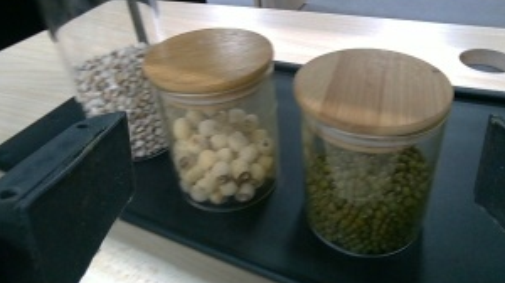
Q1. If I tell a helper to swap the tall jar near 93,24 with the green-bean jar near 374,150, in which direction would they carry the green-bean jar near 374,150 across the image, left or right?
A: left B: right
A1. A

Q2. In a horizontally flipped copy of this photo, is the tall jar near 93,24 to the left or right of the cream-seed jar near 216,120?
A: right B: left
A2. A

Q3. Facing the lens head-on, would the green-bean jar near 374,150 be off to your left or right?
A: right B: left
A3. B

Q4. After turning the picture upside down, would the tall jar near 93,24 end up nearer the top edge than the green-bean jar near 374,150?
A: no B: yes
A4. A

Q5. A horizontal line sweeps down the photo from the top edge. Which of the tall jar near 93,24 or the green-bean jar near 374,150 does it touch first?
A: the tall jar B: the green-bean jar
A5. A

